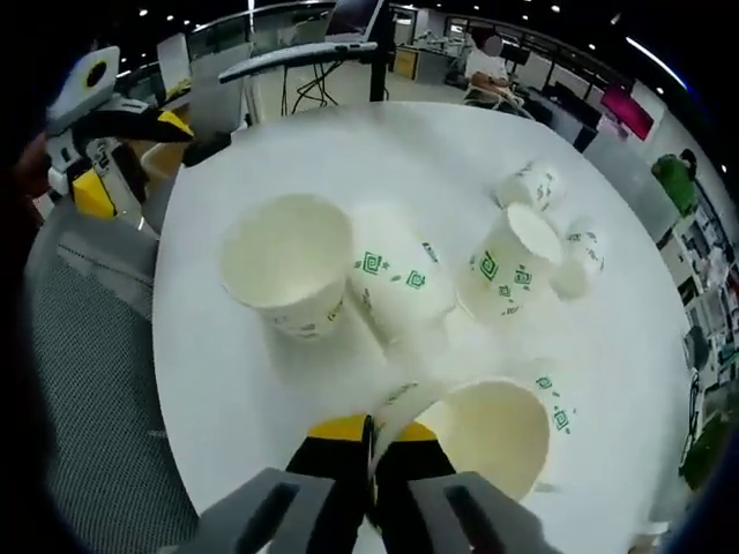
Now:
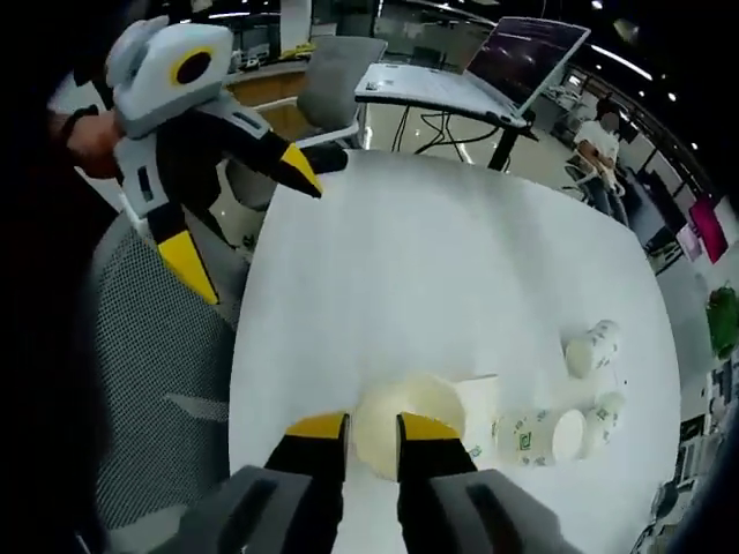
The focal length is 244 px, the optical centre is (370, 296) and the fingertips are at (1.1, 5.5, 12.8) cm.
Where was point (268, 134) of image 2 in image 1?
[148, 109]
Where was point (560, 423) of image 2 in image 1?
[510, 213]
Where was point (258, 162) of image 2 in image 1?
[142, 133]
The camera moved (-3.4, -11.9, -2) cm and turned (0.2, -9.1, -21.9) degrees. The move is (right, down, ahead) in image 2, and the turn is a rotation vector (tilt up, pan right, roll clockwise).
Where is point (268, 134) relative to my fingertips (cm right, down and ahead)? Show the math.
Match in image 1: (148, 109)
Lens distortion: too large to triangulate
Depth ≈ 14.4 cm
Right of the camera ≈ -7.8 cm
Down from the camera ≈ -12.4 cm
From the fingertips = (right, down, depth) - fingertips = (-7.8, -12.4, 14.4) - (1.1, 5.5, 12.8) = (-8.9, -17.9, 1.6) cm
Between the fingers? no
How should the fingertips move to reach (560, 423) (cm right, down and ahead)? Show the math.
Match in image 1: (510, 213)
Lens distortion: too large to triangulate
Depth ≈ 13.9 cm
Right of the camera ≈ 16.3 cm
Down from the camera ≈ 10.8 cm
From the fingertips = (right, down, depth) - fingertips = (16.3, 10.8, 13.9) - (1.1, 5.5, 12.8) = (15.2, 5.3, 1.1) cm
Between the fingers? no
